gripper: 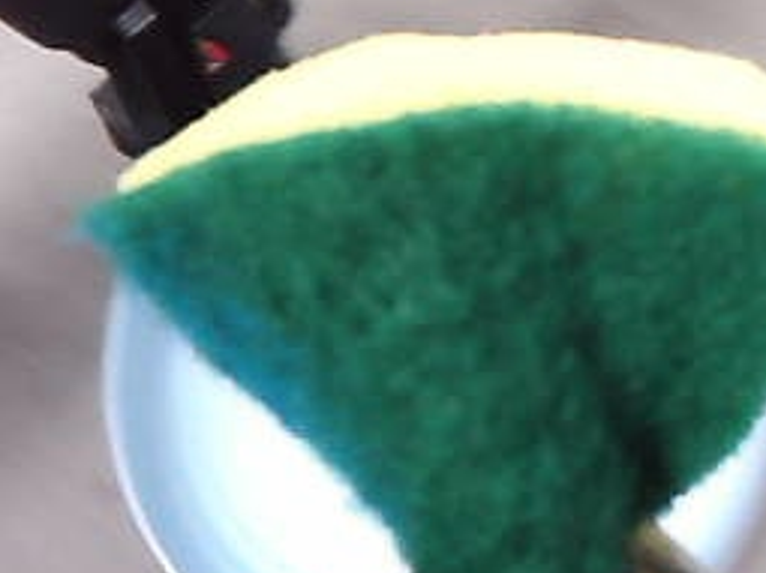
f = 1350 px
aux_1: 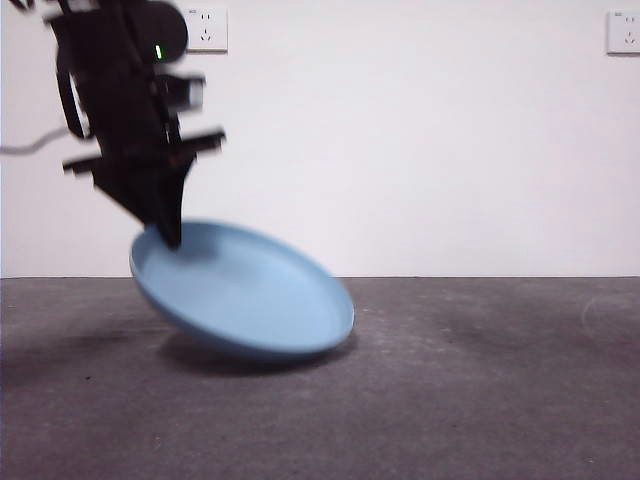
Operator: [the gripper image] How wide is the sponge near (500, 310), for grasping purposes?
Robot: approx. 4.5 centimetres
